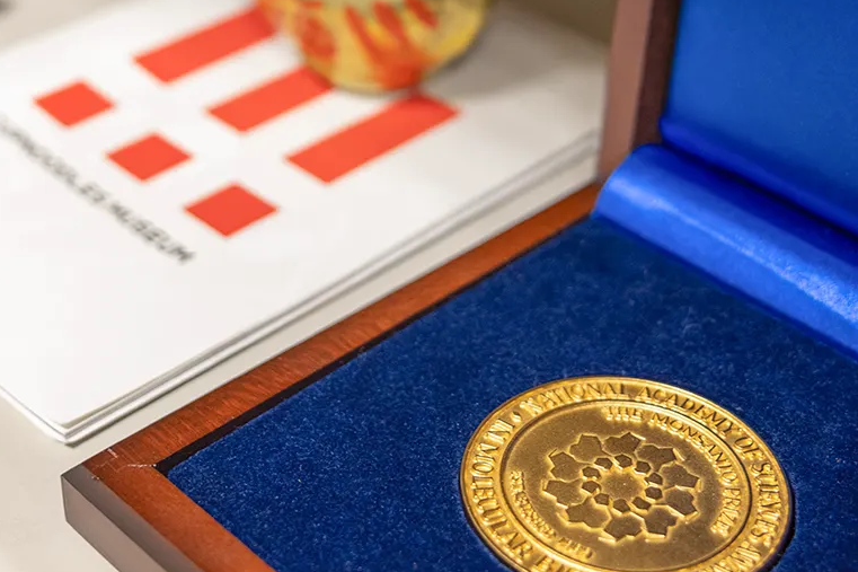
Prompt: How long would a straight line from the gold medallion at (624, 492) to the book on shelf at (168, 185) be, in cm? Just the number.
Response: 16.5

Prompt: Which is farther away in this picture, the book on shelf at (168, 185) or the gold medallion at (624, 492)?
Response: book on shelf

